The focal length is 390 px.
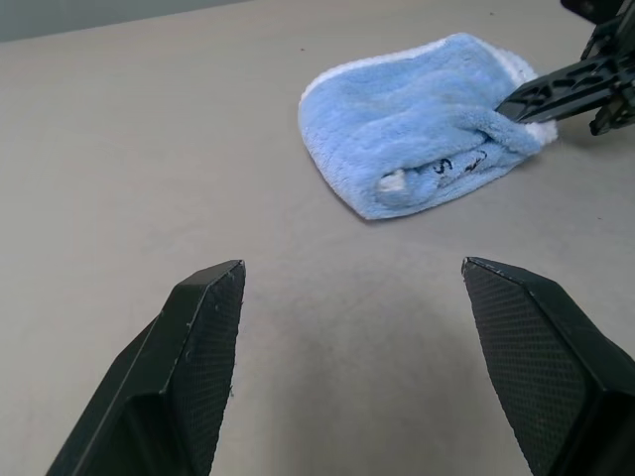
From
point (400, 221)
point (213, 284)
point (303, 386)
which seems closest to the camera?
point (213, 284)

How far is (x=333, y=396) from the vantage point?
15.5 cm

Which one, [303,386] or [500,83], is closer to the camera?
[303,386]

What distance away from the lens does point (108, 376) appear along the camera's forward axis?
62mm

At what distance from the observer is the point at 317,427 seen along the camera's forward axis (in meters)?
0.145

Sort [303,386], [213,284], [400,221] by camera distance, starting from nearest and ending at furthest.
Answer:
[213,284] → [303,386] → [400,221]

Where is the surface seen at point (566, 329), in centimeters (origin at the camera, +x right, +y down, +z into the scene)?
(4.2, 1.5, 6.6)

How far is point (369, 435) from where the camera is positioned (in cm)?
14.3

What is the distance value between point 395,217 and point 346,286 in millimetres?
56

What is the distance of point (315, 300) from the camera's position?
0.616 ft

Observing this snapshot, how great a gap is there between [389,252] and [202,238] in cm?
10.3

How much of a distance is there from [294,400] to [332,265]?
0.238 feet

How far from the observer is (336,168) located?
20.9 centimetres

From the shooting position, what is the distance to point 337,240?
0.215 metres

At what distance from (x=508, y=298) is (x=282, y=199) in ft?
0.573

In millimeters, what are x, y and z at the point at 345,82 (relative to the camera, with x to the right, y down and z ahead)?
(18, -100, 248)

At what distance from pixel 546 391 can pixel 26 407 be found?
18.4cm

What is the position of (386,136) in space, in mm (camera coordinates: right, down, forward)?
(36, -54, 204)

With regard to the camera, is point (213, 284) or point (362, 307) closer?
point (213, 284)

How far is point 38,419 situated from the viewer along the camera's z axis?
151mm

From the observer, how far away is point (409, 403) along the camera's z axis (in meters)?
0.151

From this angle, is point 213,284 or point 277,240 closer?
point 213,284

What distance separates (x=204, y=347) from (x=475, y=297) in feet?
0.222
